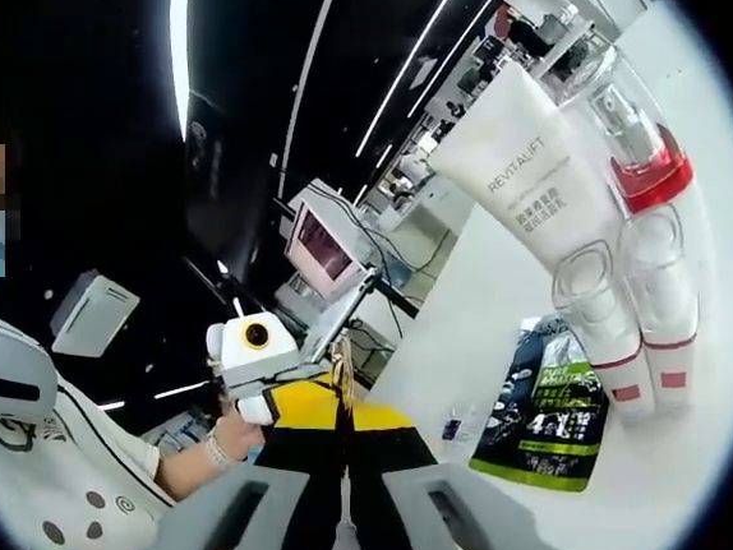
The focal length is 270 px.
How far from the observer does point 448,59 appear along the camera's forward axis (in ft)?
12.859

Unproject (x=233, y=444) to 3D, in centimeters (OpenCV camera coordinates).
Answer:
(-13.8, 18.0, 21.8)

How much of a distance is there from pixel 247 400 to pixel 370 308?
176.0cm

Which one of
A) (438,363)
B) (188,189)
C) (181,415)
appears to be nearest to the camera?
(438,363)

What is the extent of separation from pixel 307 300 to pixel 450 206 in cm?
359.8

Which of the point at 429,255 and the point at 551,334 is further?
the point at 429,255

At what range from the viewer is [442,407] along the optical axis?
275 mm

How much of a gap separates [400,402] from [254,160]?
541 mm

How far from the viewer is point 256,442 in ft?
0.719

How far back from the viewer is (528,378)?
0.194 meters

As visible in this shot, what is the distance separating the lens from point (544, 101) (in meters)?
0.064

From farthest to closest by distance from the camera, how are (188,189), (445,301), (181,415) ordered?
(181,415) → (188,189) → (445,301)

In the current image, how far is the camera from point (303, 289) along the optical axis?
5403 millimetres

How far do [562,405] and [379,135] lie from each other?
5732mm

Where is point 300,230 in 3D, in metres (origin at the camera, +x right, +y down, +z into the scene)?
(-0.181, -0.124, 0.724)

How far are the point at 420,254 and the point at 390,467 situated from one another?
3.724 m

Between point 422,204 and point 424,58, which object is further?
point 424,58

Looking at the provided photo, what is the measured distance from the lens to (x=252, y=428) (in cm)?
21.9

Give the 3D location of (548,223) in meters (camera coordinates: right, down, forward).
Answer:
(0.073, -0.021, 0.089)

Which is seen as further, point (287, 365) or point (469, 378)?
point (469, 378)

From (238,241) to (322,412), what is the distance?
79.6 cm

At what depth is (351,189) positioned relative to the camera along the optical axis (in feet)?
17.896

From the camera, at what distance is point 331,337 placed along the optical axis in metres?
0.545
